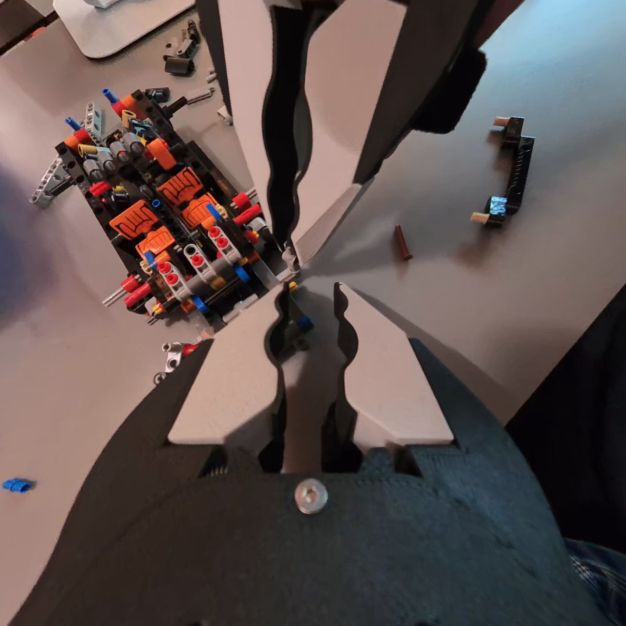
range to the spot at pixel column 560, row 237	0.15 metres
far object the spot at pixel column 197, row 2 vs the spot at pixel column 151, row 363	The spot at pixel column 151, row 363
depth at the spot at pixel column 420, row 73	0.06 metres
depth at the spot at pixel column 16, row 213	0.22 metres
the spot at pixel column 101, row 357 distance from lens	0.17 metres
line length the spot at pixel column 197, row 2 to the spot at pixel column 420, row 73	0.08 metres
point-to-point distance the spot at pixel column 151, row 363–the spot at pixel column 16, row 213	0.20 metres
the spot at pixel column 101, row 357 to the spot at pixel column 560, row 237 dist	0.29 metres
